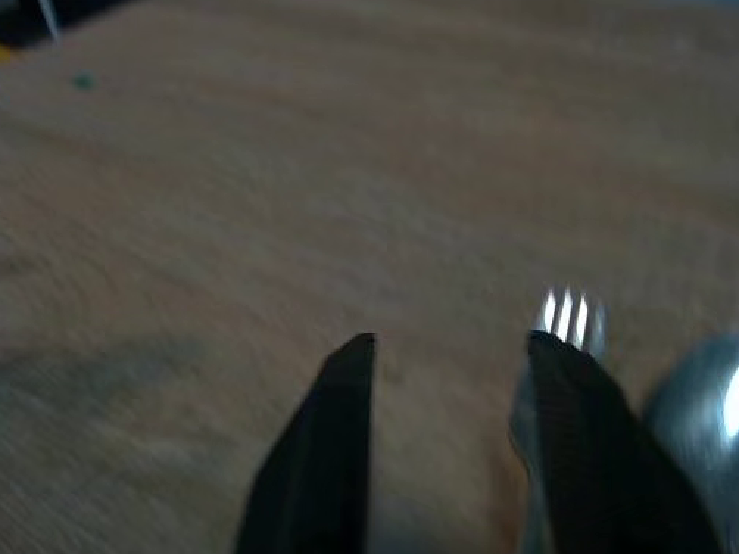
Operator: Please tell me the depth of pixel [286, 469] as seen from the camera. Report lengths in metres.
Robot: about 0.075 m
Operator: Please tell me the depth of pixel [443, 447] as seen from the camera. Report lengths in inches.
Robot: about 6.2 in
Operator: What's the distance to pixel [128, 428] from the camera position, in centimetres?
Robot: about 17.3 cm
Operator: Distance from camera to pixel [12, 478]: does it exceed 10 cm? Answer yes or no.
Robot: yes
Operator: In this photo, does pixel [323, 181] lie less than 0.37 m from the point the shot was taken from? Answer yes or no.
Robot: yes
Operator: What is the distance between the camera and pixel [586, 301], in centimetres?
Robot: about 19.1 cm
